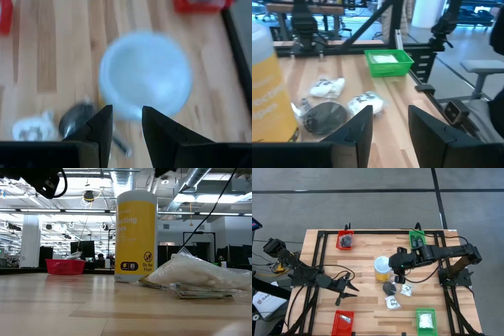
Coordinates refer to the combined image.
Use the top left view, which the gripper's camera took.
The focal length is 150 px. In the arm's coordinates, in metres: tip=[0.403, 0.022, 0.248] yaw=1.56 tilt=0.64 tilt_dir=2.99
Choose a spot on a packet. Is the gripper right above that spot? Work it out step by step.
Packet: at (33, 128)
Going straight down, the gripper lands at: (117, 115)
Error right in the image ≈ -0.146 m
Error up in the image ≈ -0.016 m
Image right, in the arm's axes = (cos(yaw), sin(yaw)) = (cos(1.56), sin(1.56)) = (0.011, 1.000)
Image up, in the arm's axes = (-sin(yaw), cos(yaw)) = (-1.000, 0.011)
Move = error right × image right + error up × image up = -0.146 × (0.011, 1.000) + (-0.016) × (-1.000, 0.011) = (0.014, -0.146) m
New position = tip + move = (0.403, 0.022) + (0.014, -0.146) = (0.417, -0.124) m
Length of the move = √(0.014² + (-0.146)²) = 0.147 m
Lined up (within 0.02 m)? 0.147 ≥ 0.02, so no
